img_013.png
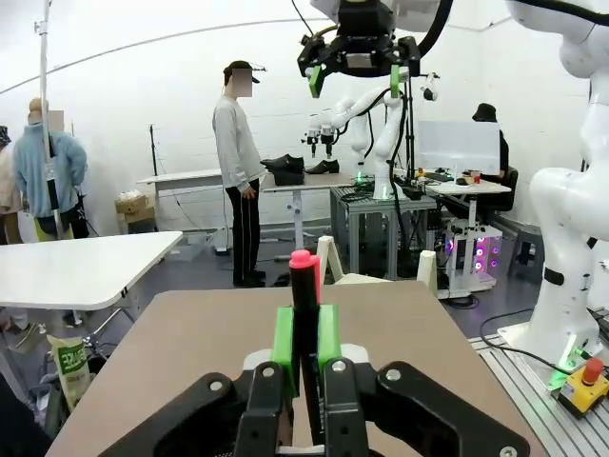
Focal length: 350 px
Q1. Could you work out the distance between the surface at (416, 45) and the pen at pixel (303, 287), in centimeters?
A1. 37 centimetres

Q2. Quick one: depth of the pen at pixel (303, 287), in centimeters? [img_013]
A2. 14 centimetres

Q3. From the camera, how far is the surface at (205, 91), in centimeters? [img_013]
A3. 366 centimetres

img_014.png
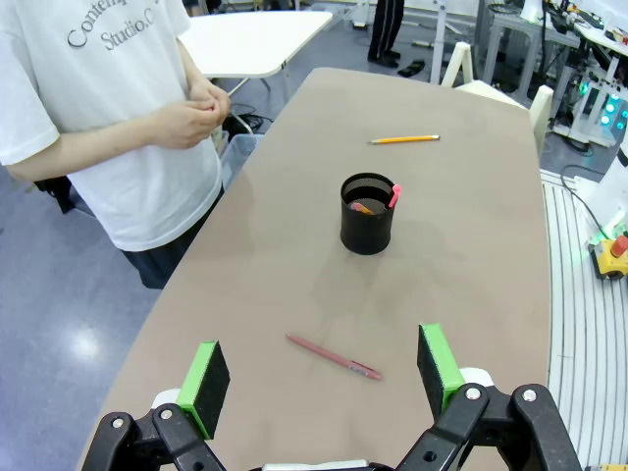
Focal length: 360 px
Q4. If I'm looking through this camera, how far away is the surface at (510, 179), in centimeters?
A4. 64 centimetres

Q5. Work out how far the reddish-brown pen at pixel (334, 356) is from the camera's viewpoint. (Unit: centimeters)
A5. 46 centimetres

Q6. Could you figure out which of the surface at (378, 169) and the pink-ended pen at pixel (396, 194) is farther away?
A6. the surface at (378, 169)

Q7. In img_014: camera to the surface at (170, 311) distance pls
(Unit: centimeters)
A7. 52 centimetres

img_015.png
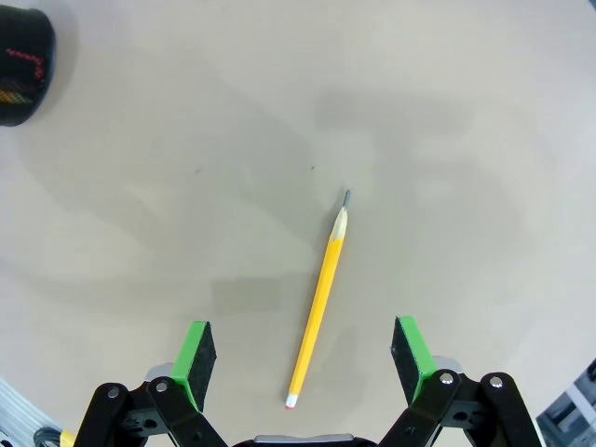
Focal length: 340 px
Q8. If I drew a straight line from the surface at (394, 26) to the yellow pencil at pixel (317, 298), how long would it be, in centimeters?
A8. 16 centimetres

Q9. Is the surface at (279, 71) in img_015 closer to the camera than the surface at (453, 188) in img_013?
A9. yep

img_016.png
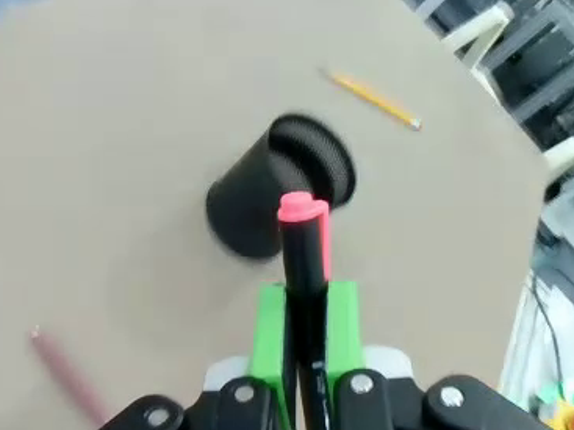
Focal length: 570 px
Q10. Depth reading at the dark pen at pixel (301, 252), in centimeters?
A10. 14 centimetres

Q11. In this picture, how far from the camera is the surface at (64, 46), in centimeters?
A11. 46 centimetres

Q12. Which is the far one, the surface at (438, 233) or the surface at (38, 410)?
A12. the surface at (438, 233)

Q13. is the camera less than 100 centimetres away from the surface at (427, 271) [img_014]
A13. yep

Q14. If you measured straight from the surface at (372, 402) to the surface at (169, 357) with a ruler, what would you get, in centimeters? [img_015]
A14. 15 centimetres

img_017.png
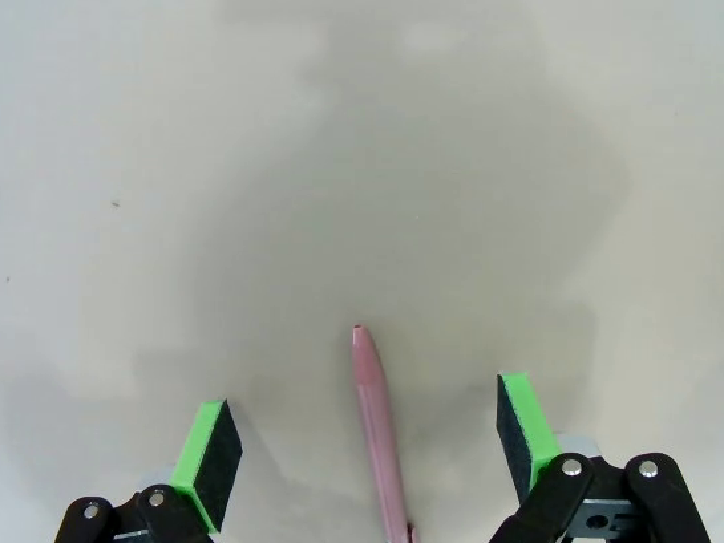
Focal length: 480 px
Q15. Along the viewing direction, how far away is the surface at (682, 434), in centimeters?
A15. 17 centimetres

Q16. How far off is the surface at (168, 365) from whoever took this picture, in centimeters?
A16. 15 centimetres

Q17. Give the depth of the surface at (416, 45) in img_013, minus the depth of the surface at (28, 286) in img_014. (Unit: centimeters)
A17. -132 centimetres

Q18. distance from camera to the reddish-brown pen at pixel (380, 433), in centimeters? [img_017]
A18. 16 centimetres

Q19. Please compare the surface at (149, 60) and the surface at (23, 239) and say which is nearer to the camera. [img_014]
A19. the surface at (149, 60)

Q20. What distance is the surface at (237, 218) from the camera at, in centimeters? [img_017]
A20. 13 centimetres

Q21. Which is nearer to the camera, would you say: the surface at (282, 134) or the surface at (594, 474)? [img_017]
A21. the surface at (594, 474)

